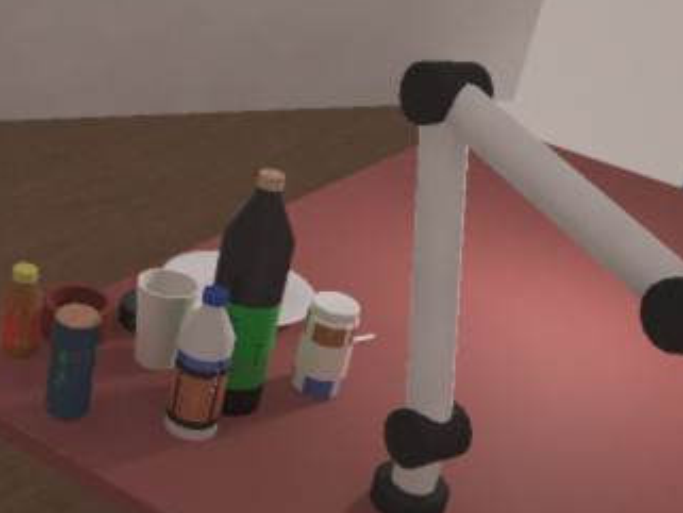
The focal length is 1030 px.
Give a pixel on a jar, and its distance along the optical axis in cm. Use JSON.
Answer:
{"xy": [326, 345], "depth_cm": 133.0}

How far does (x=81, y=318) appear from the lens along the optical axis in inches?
45.38

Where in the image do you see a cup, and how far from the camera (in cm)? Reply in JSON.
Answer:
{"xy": [162, 316], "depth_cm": 129.7}

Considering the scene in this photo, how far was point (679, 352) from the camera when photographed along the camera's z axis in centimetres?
91.3

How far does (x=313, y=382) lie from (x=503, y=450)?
0.260 meters

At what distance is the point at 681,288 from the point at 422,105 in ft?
1.057

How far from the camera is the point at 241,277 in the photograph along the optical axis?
120.6 cm

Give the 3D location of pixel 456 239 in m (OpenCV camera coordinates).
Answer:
(0.121, -0.018, 1.107)

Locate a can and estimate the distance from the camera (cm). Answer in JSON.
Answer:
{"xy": [73, 362], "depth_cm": 115.8}

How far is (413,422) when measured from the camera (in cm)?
112.8

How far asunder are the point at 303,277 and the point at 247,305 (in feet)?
1.569

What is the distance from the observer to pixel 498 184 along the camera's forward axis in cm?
236.6

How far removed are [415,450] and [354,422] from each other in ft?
0.715

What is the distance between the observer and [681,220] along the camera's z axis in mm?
2412

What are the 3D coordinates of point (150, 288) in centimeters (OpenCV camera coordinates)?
(-25.3, 4.2, 134.9)

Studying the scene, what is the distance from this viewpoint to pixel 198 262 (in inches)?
63.83

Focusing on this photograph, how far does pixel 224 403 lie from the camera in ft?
4.183
